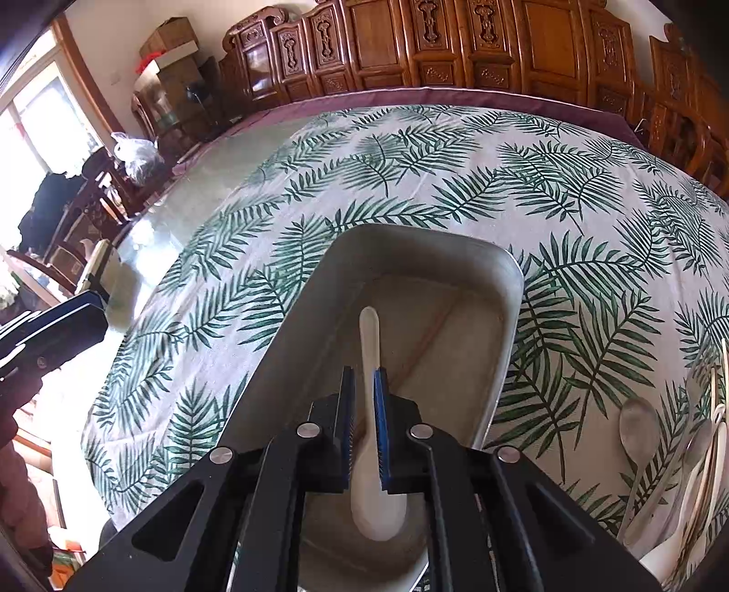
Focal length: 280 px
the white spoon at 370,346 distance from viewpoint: 0.192 metres
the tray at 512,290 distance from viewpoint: 0.148 metres
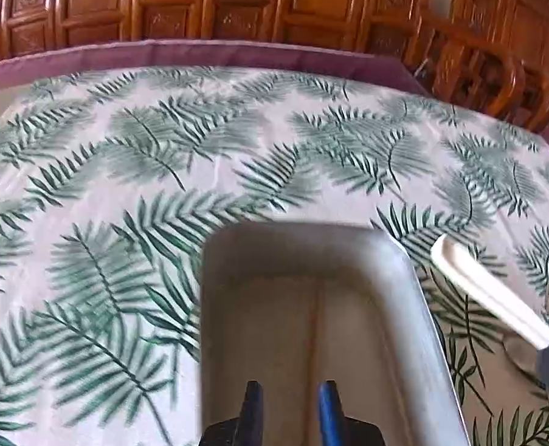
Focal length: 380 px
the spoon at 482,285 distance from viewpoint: 0.126 metres
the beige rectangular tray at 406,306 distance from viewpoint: 0.209 metres
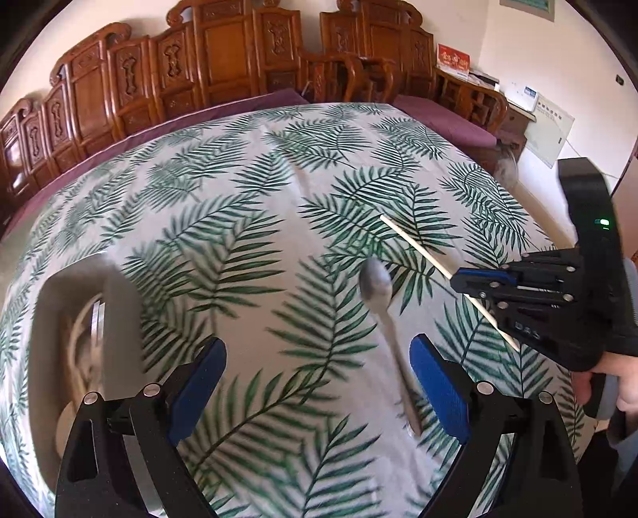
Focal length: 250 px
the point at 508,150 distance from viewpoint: 1.082 metres
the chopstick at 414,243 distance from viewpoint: 0.232 metres
